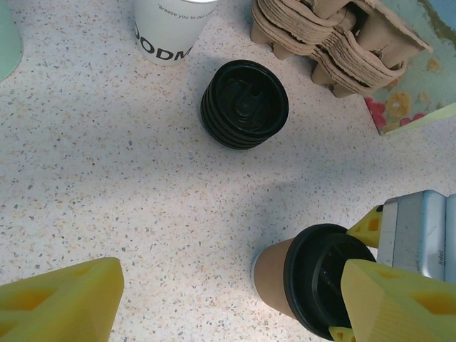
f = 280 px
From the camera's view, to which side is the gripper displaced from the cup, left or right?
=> Right.
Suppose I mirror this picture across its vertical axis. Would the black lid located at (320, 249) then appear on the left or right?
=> Left.
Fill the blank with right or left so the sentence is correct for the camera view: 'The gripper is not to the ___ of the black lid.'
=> Right.
